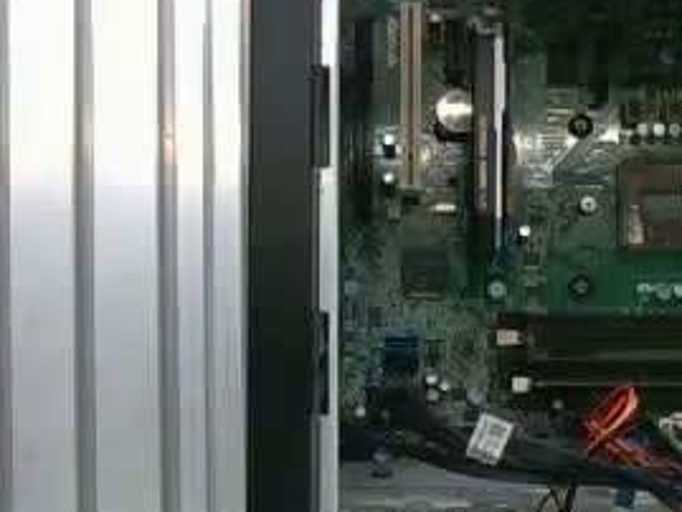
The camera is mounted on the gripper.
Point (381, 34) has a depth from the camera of 47.9 cm.
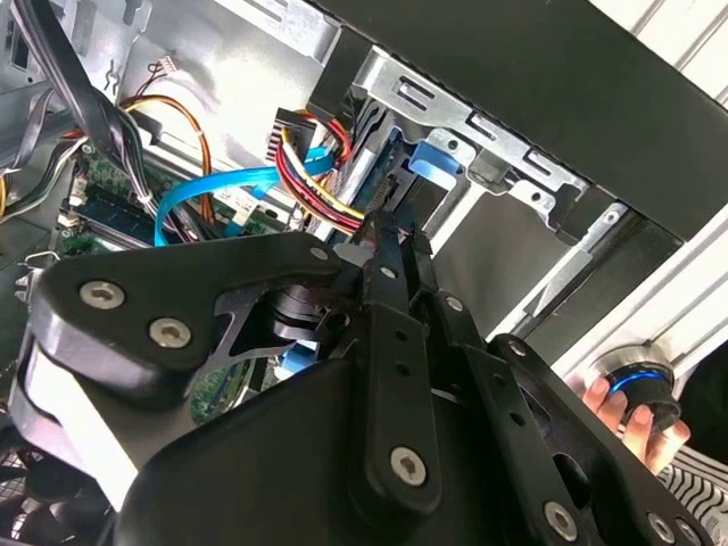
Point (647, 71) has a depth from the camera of 12.2 cm.
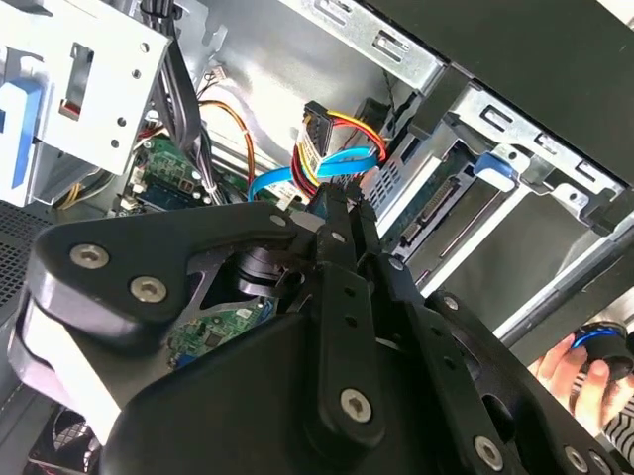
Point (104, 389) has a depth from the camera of 6.1 cm.
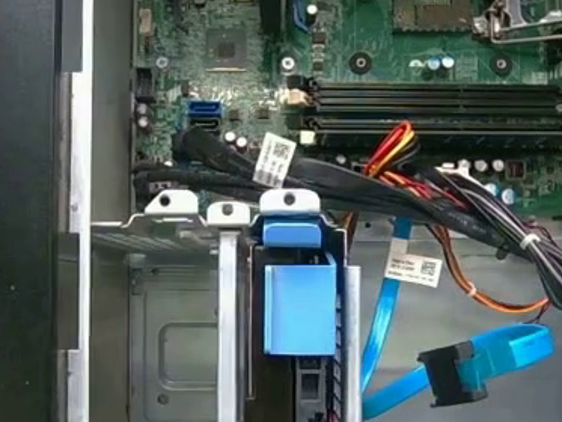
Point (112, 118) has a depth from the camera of 27.5 cm.
